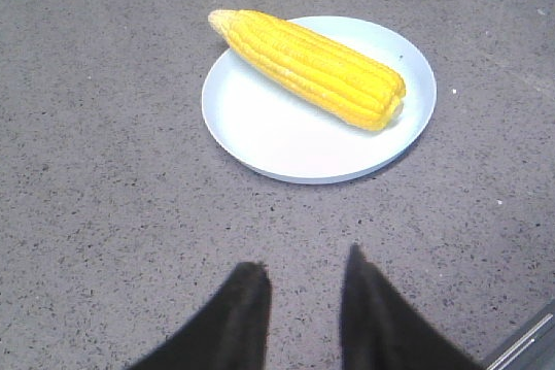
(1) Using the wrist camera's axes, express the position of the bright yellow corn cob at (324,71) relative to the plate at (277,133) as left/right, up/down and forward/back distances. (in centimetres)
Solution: 3.6 to the right, then 4.4 up, then 1.8 back
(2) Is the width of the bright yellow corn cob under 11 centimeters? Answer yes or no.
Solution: yes
